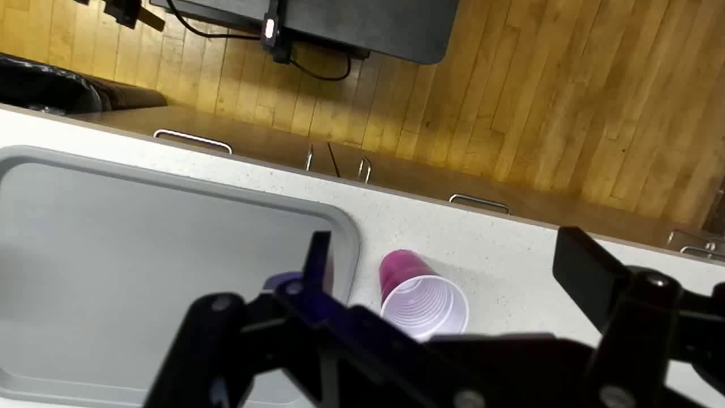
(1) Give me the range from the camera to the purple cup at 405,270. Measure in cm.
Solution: Somewhere near 44.2cm.
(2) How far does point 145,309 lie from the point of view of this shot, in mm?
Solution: 495mm.
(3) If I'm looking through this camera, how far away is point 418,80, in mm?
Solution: Close to 1322mm.
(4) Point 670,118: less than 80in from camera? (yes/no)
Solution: Yes
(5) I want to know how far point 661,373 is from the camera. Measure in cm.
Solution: Looks like 7.4cm.
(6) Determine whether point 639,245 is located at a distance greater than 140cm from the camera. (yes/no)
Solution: No
